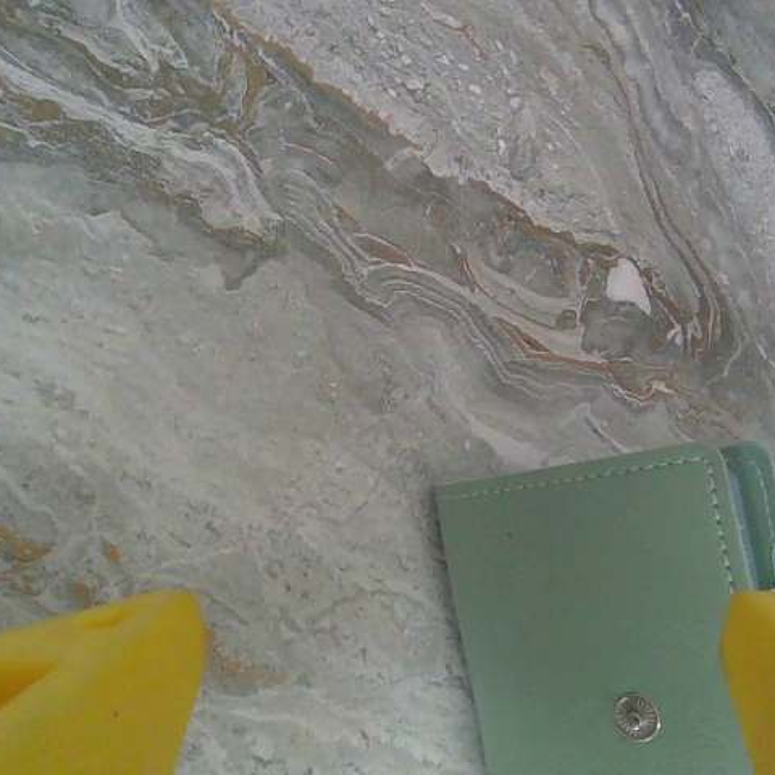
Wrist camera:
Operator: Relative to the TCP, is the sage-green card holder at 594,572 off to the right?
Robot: Yes.
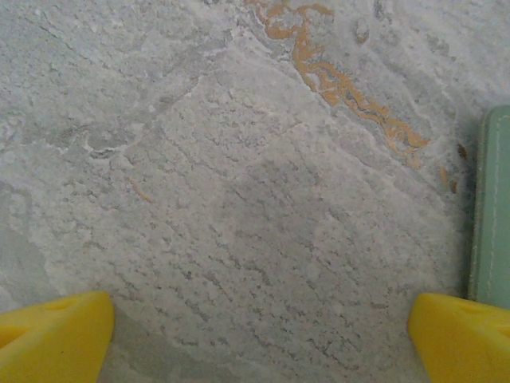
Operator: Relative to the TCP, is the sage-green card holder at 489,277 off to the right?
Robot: Yes.
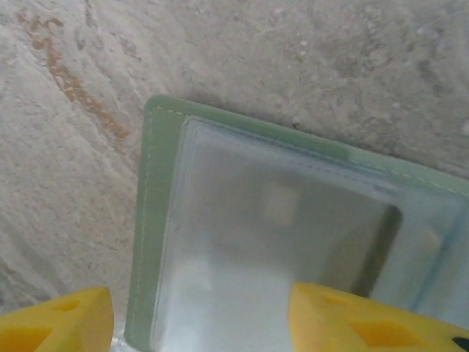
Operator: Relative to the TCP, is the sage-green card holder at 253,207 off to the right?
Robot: Yes.
